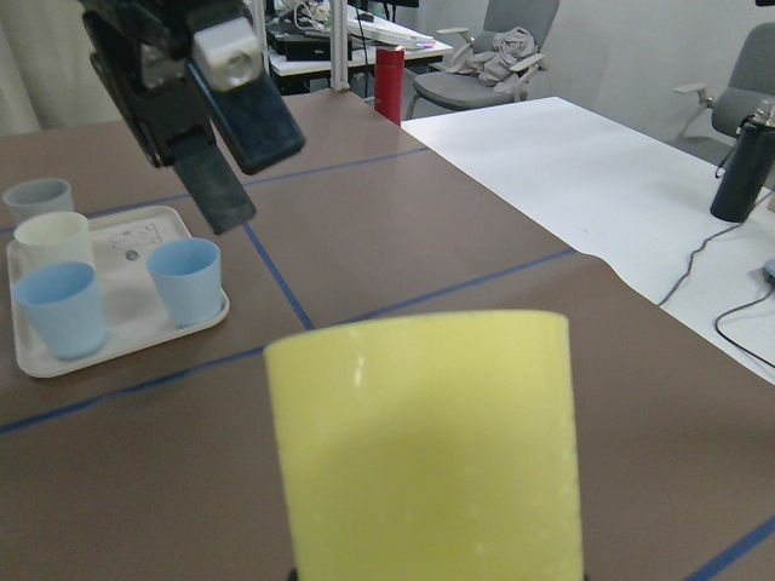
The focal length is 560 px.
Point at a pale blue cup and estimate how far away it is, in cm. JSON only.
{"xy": [184, 266], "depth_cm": 63.4}
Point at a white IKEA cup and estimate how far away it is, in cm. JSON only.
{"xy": [30, 199], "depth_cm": 71.7}
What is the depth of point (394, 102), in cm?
124.3
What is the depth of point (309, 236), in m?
0.810
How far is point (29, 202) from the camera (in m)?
0.721
